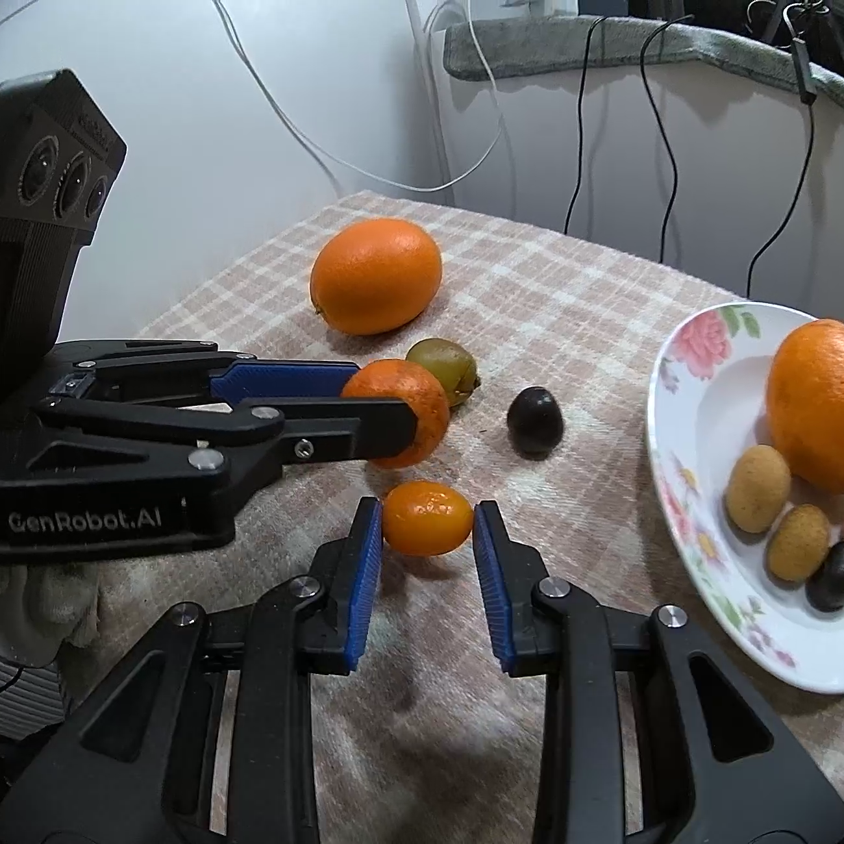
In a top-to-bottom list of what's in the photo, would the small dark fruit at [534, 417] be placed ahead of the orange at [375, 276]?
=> No.
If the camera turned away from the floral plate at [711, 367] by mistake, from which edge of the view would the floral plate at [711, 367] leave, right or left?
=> Right.
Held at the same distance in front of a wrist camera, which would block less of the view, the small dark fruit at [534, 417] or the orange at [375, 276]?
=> The small dark fruit.
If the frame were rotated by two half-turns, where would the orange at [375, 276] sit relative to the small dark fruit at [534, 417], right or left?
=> Left.
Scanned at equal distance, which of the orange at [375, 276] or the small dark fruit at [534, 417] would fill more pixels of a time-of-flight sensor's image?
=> The orange.
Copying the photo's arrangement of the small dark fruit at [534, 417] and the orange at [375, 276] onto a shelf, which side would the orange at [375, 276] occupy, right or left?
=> Left.
